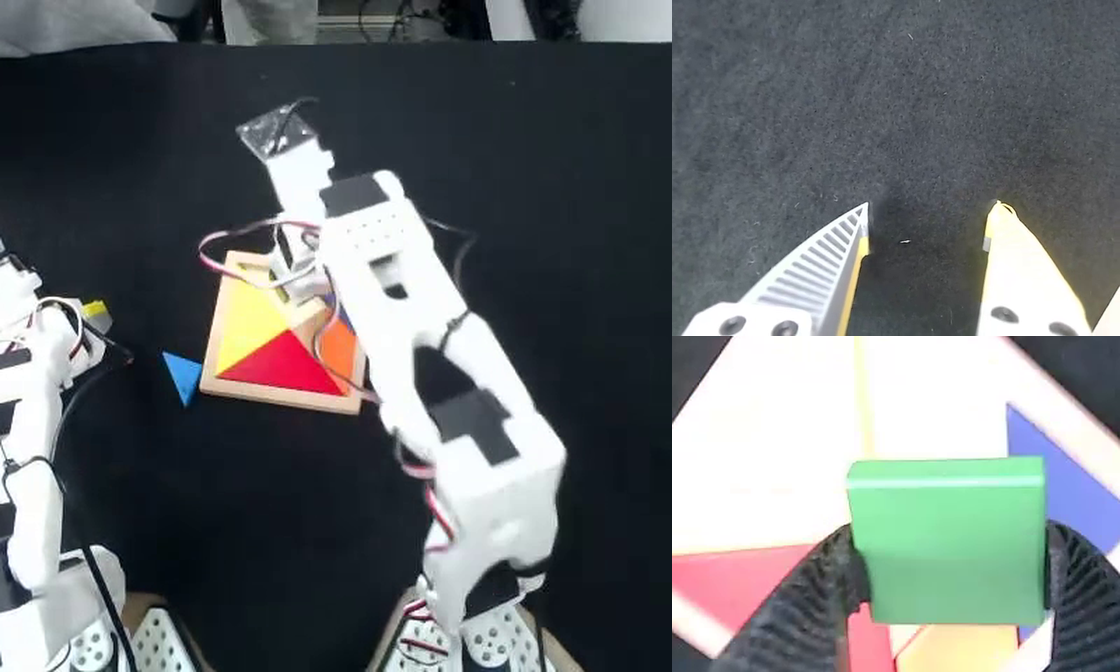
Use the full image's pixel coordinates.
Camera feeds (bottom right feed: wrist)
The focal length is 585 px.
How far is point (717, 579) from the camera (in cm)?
16.3
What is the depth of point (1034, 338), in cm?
15.5
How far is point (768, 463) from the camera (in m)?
0.160
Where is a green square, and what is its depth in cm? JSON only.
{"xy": [944, 538], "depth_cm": 11.8}
